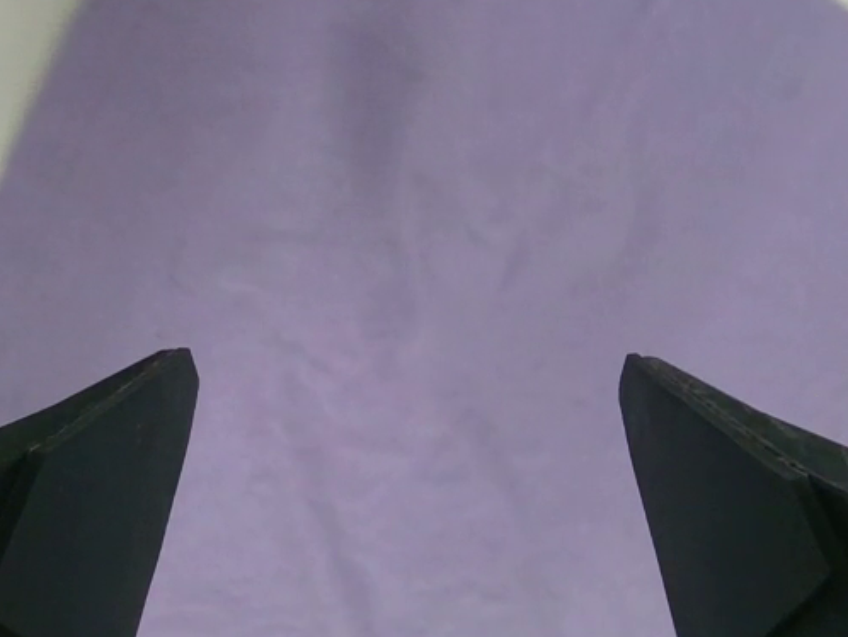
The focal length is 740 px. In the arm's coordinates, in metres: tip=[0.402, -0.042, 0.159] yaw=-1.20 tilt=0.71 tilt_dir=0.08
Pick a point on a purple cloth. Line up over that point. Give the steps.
Purple cloth: pixel (465, 138)
Spot straight below the gripper: (320, 250)
Error right in the image: about 0.058 m
Error up in the image: about 0.043 m
Image right, in the arm's axes = (cos(yaw), sin(yaw)) = (cos(-1.20), sin(-1.20)) = (0.362, -0.932)
Image up, in the arm's axes = (-sin(yaw), cos(yaw)) = (0.932, 0.362)
Move = error right * image right + error up * image up = 0.058 * (0.362, -0.932) + 0.043 * (0.932, 0.362) = (0.061, -0.038) m
New position = tip + move = (0.402, -0.042) + (0.061, -0.038) = (0.463, -0.080) m
Length of the move = sqrt(0.061^2 + (-0.038)^2) = 0.072 m
Lined up before moving (within 0.02 m)? 0.072 >= 0.02, so no
